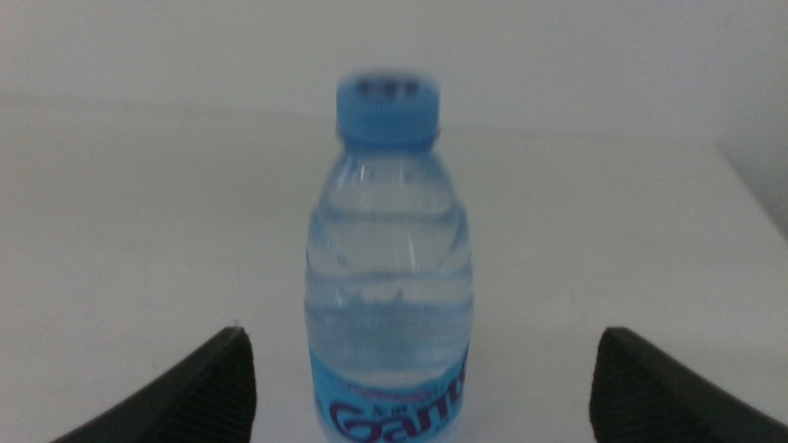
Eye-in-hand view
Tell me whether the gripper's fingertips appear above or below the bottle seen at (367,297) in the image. below
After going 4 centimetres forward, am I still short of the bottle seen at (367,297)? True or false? true
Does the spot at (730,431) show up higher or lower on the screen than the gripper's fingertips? lower
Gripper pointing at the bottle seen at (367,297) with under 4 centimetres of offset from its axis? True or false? true
